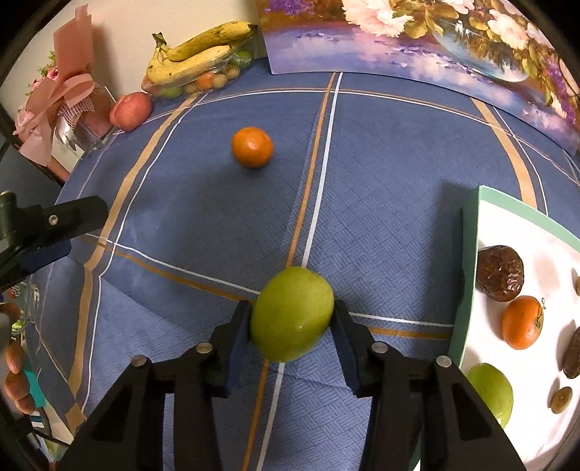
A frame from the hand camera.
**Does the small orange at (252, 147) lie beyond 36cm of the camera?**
No.

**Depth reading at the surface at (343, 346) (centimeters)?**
Maybe 8.8cm.

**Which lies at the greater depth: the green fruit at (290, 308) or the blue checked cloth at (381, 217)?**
Probably the blue checked cloth.

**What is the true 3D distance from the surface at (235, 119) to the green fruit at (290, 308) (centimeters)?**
21.3cm

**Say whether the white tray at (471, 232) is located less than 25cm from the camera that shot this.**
Yes.

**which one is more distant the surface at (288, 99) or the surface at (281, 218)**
Farther: the surface at (288, 99)

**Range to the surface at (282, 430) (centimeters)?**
Roughly 10.2cm.

